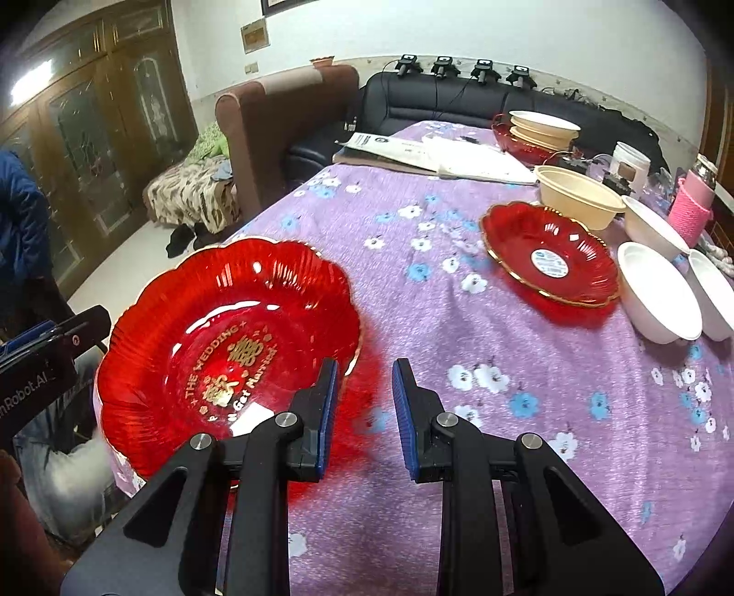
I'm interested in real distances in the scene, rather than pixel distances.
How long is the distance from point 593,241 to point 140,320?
0.450 meters

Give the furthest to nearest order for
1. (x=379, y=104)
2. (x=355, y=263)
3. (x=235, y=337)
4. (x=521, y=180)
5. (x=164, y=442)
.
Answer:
1. (x=379, y=104)
2. (x=521, y=180)
3. (x=355, y=263)
4. (x=235, y=337)
5. (x=164, y=442)

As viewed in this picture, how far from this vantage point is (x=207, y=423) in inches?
6.38

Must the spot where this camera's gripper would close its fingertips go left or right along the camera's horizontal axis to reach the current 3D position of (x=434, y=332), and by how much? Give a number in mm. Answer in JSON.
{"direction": "right", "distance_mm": 52}

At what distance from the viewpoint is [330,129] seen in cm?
136.0

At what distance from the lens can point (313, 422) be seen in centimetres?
7.7

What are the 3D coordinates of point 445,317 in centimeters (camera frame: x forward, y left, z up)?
(21.3, -6.4, -1.4)

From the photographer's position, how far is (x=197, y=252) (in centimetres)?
22.0

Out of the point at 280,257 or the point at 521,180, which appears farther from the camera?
the point at 521,180

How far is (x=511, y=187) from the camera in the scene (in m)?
0.362

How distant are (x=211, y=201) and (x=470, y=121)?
4.886 feet

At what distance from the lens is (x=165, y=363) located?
0.629 feet

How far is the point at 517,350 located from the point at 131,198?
325.7 cm

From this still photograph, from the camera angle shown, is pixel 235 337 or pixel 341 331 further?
pixel 235 337

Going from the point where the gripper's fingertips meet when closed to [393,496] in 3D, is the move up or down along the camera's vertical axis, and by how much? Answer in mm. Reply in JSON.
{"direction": "down", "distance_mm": 73}

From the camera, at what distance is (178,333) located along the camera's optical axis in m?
0.209

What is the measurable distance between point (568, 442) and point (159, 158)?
345.2 centimetres

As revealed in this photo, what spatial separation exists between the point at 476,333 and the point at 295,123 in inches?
56.62

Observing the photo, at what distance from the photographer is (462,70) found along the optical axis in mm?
1149

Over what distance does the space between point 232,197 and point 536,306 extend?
1530 mm

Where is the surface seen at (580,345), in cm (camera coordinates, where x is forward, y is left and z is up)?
(18.1, -17.9, -3.9)

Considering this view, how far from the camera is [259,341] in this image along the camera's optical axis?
0.684 ft

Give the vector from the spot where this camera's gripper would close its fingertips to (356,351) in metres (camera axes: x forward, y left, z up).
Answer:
(0.019, 0.005, 0.009)

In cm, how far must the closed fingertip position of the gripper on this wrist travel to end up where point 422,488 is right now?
7.7

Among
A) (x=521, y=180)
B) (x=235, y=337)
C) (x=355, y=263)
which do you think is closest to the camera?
(x=235, y=337)

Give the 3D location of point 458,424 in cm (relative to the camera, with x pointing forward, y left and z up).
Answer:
(7.5, -2.8, -3.7)

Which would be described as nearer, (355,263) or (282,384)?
(282,384)
